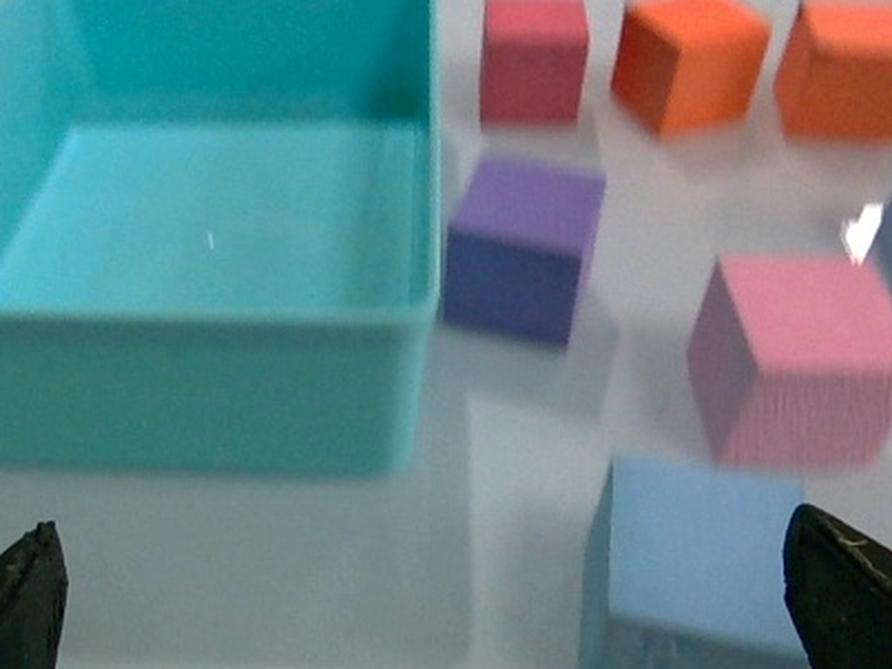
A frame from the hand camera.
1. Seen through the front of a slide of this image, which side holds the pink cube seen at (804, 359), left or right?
right
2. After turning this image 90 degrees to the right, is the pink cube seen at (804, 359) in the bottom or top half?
bottom
